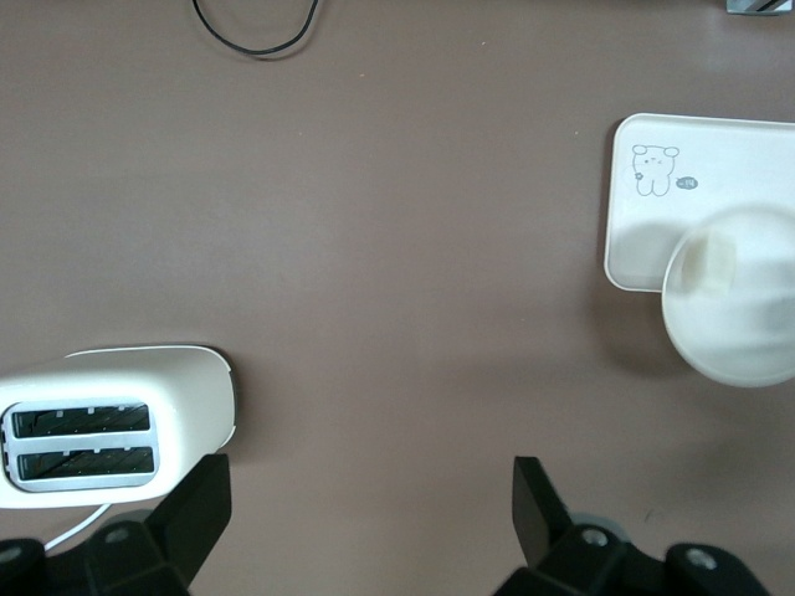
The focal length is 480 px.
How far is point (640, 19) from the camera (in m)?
0.59
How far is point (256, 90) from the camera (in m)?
0.59
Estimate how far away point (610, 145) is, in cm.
60.4
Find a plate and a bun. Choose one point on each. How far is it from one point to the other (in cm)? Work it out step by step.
Plate: pixel (745, 323), depth ≈ 61.8 cm
Bun: pixel (711, 260), depth ≈ 61.4 cm
Gap in the image plane ≈ 9.5 cm
Depth gap = 61.8 - 61.4 = 0.4 cm
Straight-line distance = √(gap in the image plane² + depth gap²) = √(9.5² + 0.4²) = 9.5 cm
